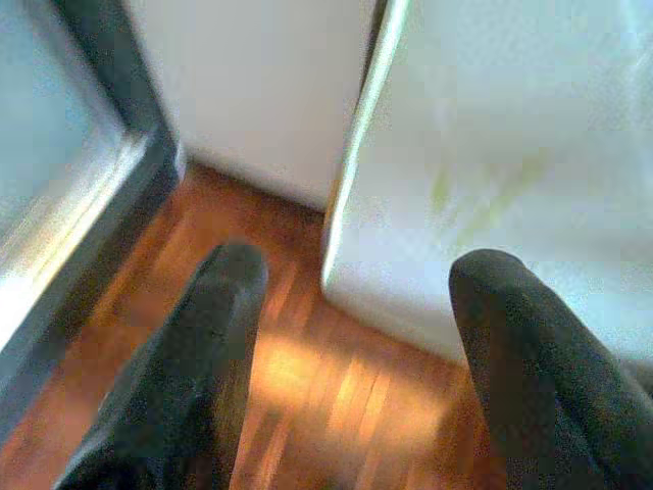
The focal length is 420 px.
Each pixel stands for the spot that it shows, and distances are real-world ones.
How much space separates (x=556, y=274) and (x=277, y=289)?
49.1cm

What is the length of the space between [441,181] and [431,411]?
1.663ft

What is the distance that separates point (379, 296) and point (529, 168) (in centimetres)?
37.1

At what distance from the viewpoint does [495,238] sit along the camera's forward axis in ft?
1.16

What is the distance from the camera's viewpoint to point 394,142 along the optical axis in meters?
0.30

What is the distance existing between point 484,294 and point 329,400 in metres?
0.65

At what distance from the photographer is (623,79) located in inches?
7.50

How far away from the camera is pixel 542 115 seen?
22.5 centimetres

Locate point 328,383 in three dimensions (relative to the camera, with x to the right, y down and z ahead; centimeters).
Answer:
(-0.5, 23.1, 69.6)

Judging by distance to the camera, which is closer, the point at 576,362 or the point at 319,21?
the point at 576,362

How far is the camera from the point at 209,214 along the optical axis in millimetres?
802

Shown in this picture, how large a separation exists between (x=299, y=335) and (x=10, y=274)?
449 mm

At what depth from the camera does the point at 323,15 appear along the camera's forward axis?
365 mm

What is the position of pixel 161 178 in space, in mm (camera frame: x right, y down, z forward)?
(-310, -123, 761)

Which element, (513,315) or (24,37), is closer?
(513,315)

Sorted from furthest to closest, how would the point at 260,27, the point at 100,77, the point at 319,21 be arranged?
the point at 100,77 → the point at 260,27 → the point at 319,21

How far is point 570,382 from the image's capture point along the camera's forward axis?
0.06 meters

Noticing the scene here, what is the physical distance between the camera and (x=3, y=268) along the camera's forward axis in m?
0.61

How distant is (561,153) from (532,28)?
0.08 meters

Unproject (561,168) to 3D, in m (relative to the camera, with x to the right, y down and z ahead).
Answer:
(0.141, -0.046, 0.253)

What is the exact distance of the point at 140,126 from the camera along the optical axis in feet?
2.21

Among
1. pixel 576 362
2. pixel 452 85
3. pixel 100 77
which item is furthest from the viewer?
pixel 100 77

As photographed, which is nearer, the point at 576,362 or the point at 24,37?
the point at 576,362
